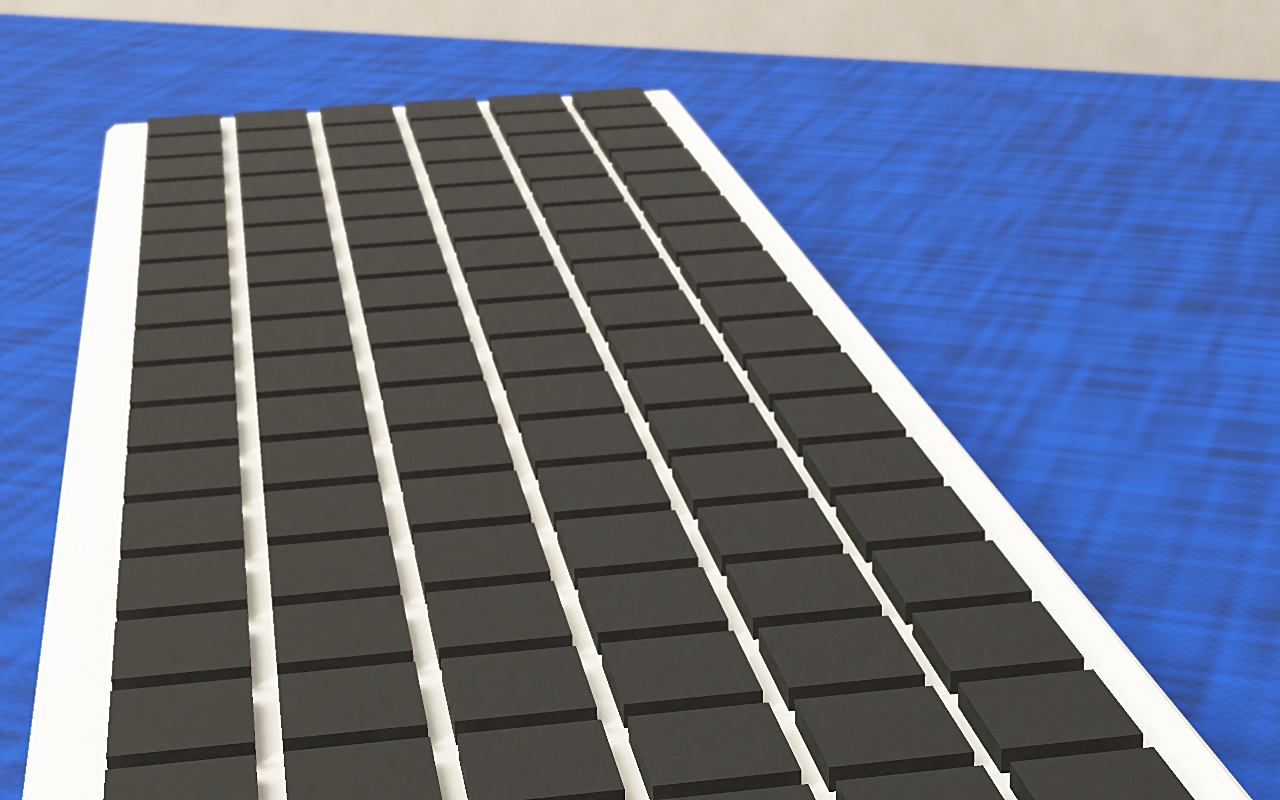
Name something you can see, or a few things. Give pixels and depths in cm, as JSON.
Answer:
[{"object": "keyboard", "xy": [532, 494], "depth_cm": 34.3}]

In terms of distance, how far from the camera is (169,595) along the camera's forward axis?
307 millimetres

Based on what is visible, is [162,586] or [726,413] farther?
[726,413]

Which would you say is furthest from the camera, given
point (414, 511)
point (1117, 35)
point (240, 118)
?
point (1117, 35)

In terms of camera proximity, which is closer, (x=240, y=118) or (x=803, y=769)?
(x=803, y=769)

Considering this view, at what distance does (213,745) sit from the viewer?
269mm

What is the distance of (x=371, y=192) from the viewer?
48.6 centimetres

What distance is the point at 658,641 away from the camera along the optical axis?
29.1 cm

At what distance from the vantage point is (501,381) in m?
0.39

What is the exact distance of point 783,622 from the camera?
11.71 inches

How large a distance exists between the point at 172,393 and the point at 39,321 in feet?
0.33

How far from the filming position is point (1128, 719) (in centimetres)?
27.0

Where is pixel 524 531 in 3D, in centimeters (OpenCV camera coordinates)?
(-1.5, 1.7, 32.3)

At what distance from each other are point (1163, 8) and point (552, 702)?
243.8 cm

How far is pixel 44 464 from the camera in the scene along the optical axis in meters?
0.40

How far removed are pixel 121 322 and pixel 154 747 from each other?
163mm

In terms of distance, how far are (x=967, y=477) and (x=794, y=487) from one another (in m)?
0.03

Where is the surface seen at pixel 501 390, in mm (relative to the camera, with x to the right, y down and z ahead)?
(-22, -1, 383)
